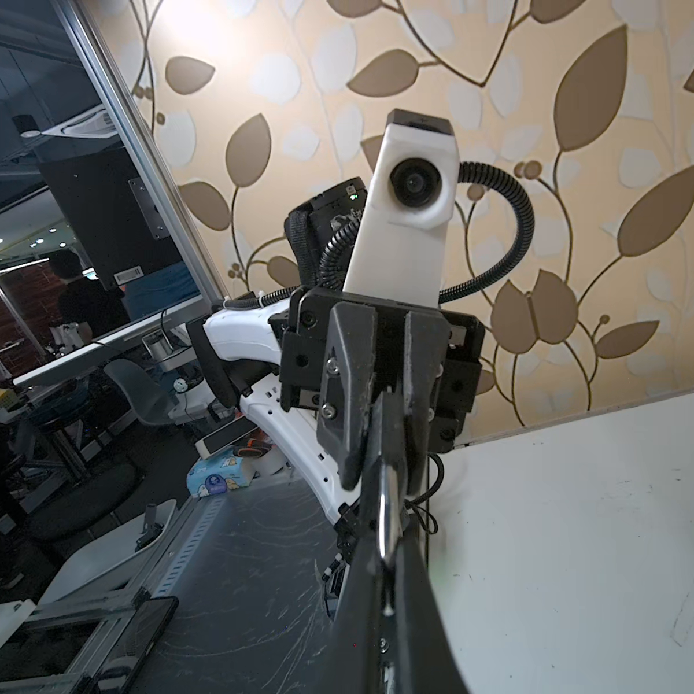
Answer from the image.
### From where the fingers are now, what move reaches the silver shackle seen at (384, 510)? Give all three directions.
0 millimetres left / 9 millimetres up / 6 millimetres forward

